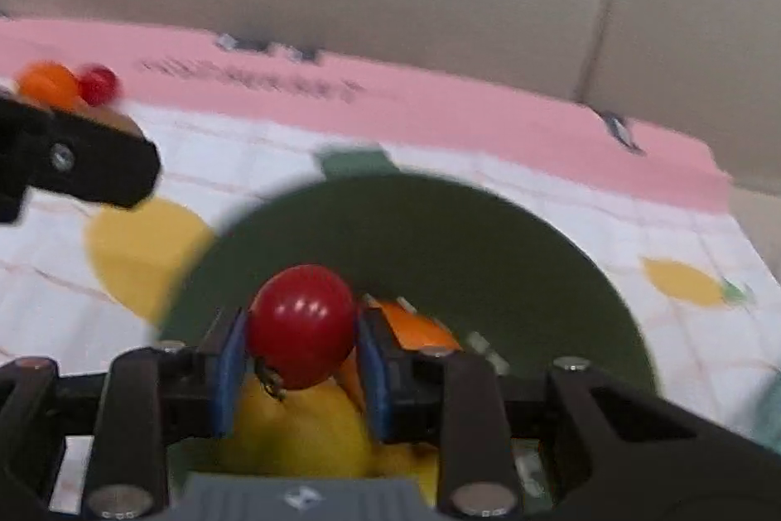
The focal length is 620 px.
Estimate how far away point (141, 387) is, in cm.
8.5
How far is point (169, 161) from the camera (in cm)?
37.2
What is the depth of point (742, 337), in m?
0.283
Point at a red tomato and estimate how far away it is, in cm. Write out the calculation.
Location: (301, 325)
Endpoints: (261, 365), (346, 283)
Span in the image = sqrt((346 - 261)**2 + (365 - 283)**2) = 118 px
True span ~ 2.7 cm
Distance = focal length * true span / span in the image = 620 * 2.7 / 118 = 14.2 cm
